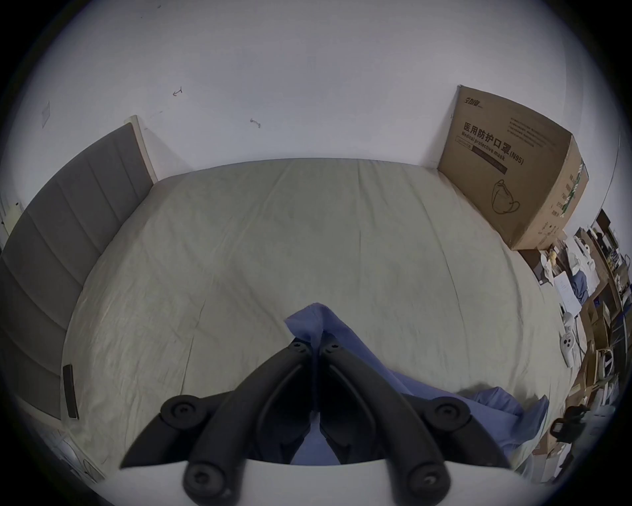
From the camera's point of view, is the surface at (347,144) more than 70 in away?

no

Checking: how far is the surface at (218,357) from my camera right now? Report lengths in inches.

9.3 in

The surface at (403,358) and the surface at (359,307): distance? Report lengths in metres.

0.115 m

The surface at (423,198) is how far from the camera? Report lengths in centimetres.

56.5 cm

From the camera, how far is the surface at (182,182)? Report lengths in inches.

25.1 in

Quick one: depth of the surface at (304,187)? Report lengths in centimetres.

56.6 cm

